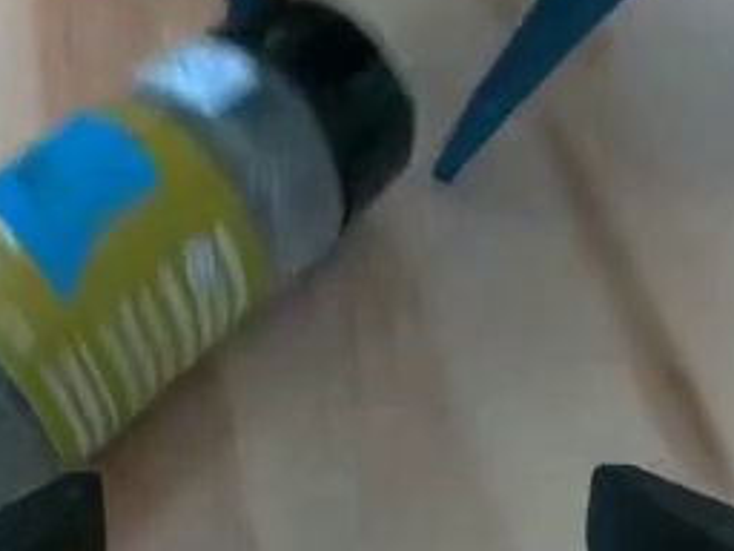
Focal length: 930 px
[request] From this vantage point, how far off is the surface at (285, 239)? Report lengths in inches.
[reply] Roughly 6.4 inches.
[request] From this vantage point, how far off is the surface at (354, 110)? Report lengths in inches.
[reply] Roughly 6.8 inches.
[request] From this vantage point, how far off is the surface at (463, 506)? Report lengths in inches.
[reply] Roughly 6.5 inches.
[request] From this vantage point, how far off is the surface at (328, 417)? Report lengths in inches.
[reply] Roughly 6.7 inches.
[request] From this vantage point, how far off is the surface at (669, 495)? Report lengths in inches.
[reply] Roughly 3.8 inches.
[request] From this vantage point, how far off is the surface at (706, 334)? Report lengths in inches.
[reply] Roughly 7.7 inches.
